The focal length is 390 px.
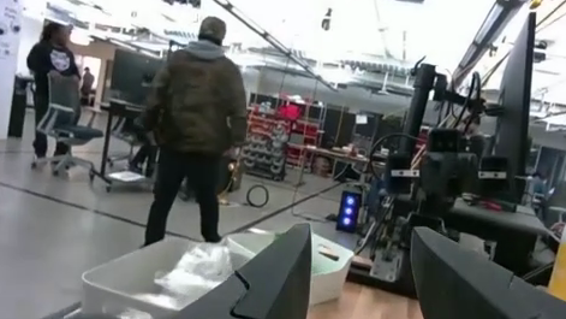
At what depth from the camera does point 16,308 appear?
69.92 inches

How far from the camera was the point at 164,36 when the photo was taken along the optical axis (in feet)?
16.356

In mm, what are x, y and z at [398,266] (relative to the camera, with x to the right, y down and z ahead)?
(193, 178, 626)

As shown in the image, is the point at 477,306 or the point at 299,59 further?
the point at 299,59

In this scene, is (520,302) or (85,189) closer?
(520,302)

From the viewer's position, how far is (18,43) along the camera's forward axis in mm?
4355

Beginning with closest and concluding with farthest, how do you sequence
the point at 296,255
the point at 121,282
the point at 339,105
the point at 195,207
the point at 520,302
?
the point at 520,302, the point at 296,255, the point at 121,282, the point at 195,207, the point at 339,105

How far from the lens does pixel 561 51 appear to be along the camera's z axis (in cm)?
406.8

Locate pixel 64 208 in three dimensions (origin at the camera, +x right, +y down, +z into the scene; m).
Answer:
(-1.579, 0.363, 2.998)

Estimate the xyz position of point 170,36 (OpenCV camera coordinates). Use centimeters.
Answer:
(-136.7, -150.1, 500.3)

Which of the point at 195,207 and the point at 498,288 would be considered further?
the point at 195,207

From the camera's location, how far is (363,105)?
15.835 ft

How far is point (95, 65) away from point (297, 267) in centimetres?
485.3

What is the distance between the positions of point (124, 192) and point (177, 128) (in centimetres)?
191.5

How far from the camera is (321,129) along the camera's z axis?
4.726 metres

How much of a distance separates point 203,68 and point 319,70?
10.436 feet

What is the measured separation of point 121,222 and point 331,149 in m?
2.463

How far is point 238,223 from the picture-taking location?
10.603 ft

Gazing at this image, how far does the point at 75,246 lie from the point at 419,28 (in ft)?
13.643

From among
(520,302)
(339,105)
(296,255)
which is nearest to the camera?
(520,302)

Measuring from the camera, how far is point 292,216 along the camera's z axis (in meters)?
3.675

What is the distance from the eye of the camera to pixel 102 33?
480.6 cm

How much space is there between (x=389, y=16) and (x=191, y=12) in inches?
96.02
